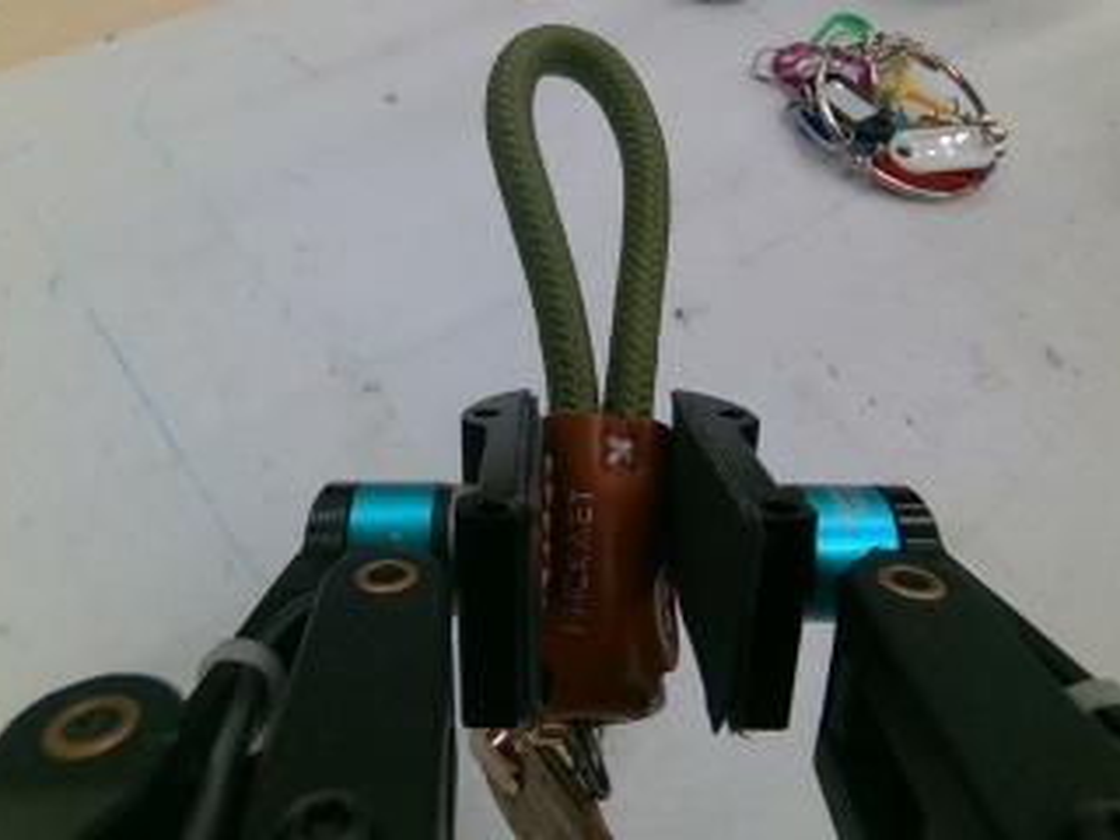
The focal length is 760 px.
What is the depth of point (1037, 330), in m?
0.295
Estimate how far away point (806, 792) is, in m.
0.205
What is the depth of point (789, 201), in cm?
31.6
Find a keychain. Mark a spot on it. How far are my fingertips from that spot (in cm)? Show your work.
Where the fingertips would meet: pixel (593, 470), depth ≈ 11.4 cm
Keychain: pixel (887, 103), depth ≈ 33.0 cm
Forward = object depth - fingertip depth = 33.0 - 11.4 = 21.6 cm
Right of the fingertips ≈ 14.7 cm
Down from the fingertips ≈ -14.6 cm
Straight-line distance = sqrt(forward^2 + right^2 + down^2) = sqrt(21.6^2 + 14.7^2 + (-14.6)^2) = 29.9 cm
